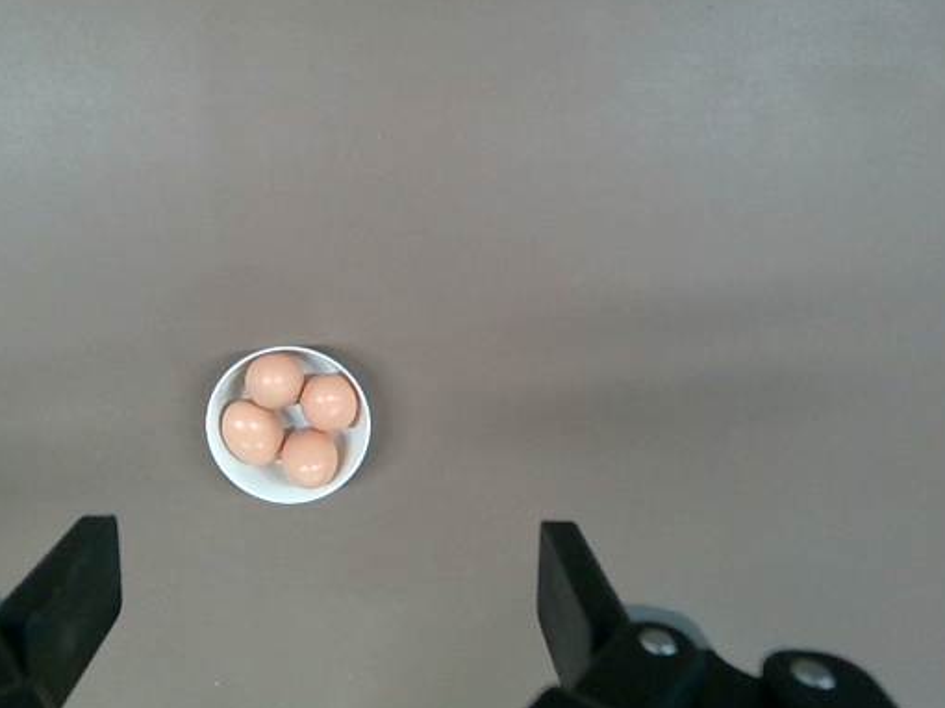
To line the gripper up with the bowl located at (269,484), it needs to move 7.0 cm left.
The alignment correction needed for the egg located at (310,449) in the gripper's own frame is 3.8 cm left and 10.6 cm down.
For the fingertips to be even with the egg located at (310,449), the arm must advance 34.3 cm.
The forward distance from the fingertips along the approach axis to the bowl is 35.6 cm.
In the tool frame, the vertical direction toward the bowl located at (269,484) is down.
